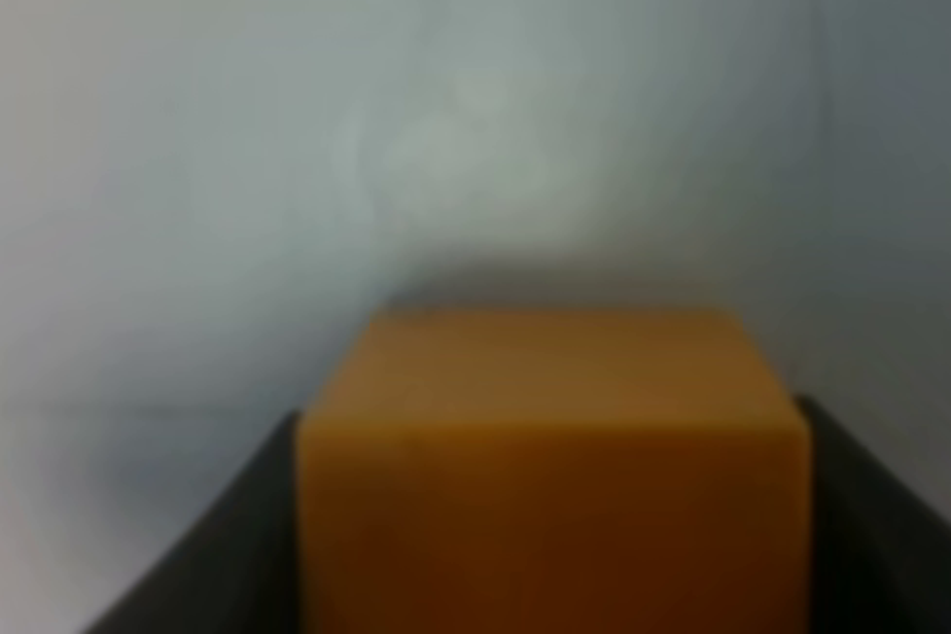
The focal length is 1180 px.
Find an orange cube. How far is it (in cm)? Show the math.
Position in the image: (518, 469)
Edges: (300, 471), (808, 471)
Size in pixels = 808 - 300 = 508 px
True size ≈ 4.0 cm
Depth = focal length * true size / size in pixels = 1180 * 4.0 / 508 = 9.3 cm
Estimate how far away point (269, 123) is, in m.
0.13
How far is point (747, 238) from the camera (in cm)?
13.0
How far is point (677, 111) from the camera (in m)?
0.13
